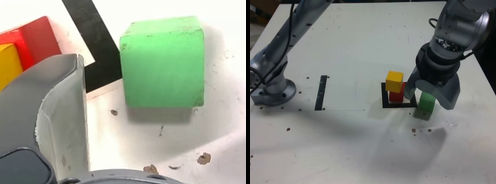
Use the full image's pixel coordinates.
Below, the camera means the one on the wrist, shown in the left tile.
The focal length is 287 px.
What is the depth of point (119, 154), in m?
0.217
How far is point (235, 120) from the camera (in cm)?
18.1
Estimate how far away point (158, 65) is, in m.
0.139
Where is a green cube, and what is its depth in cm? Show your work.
Pixel: (163, 61)
Edge pixels: (121, 62), (203, 62)
Apparent span = 203 - 121 = 82 px
Physical span: about 3.9 cm
Depth = focal length * physical span / apparent span = 287 * 3.9 / 82 = 13.6 cm
